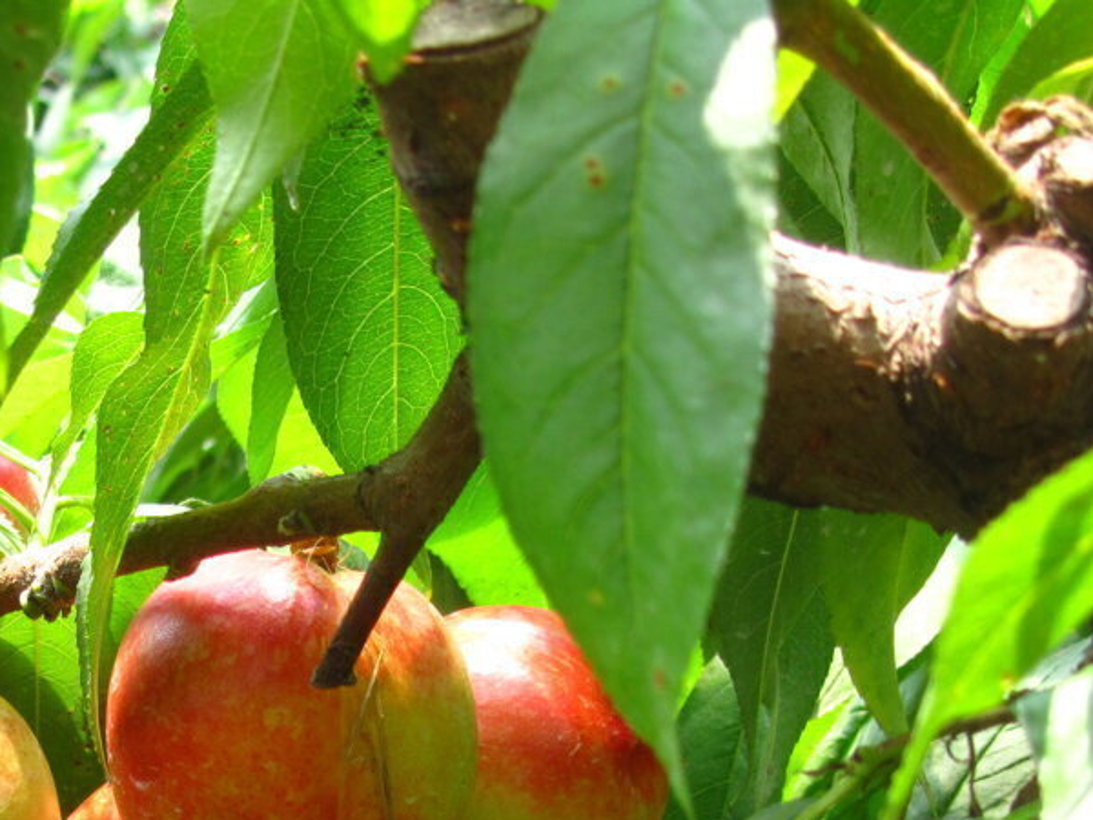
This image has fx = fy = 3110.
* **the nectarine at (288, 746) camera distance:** 19.5 in
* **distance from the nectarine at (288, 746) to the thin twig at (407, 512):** 1.8 in
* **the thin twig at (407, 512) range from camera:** 18.5 in
